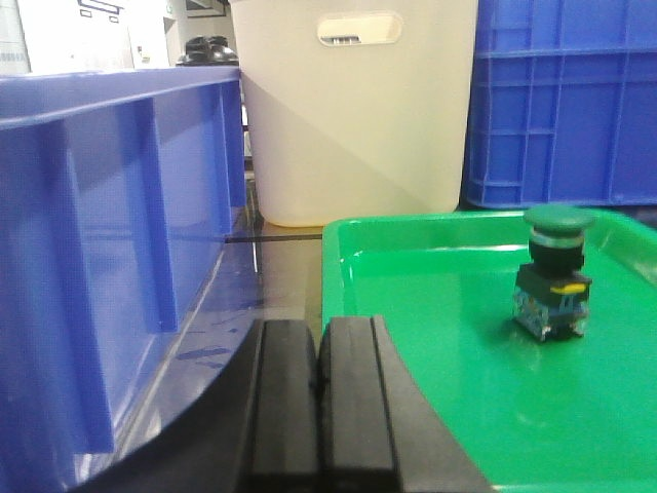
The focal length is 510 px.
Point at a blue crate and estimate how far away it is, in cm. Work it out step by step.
Location: (121, 163)
Edge pixels: (122, 72), (122, 429)
Span in the image = 429 - 72 = 357 px
Physical span ≈ 16.7 cm
Distance = focal length · physical span / span in the image = 510 · 16.7 / 357 = 23.9 cm
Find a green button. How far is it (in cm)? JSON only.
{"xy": [555, 220], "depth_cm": 28.8}
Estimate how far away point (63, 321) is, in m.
0.18
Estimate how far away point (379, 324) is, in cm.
10.7
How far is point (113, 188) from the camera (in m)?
0.23
